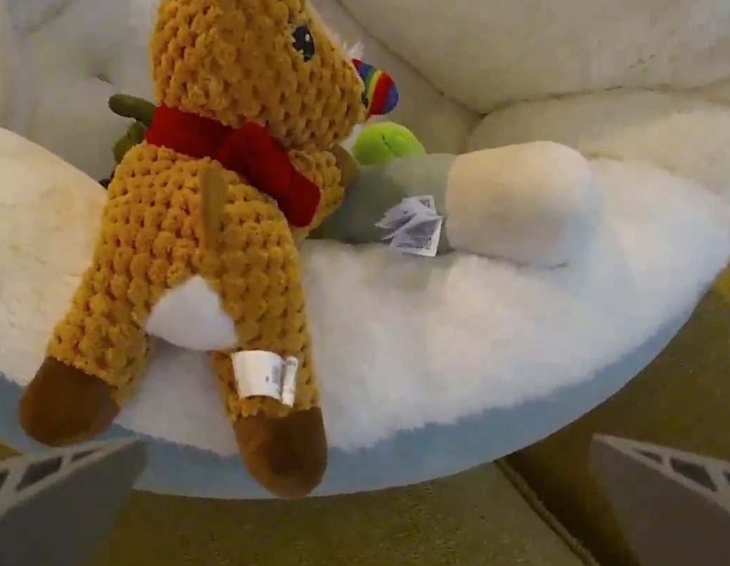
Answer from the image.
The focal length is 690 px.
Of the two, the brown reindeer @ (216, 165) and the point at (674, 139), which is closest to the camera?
the brown reindeer @ (216, 165)
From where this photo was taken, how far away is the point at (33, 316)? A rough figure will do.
8 inches
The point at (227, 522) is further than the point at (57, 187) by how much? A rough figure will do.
3 inches
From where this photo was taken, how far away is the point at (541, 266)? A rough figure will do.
10 inches
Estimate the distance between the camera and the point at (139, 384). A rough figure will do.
8 inches
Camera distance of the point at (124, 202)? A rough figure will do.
8 inches
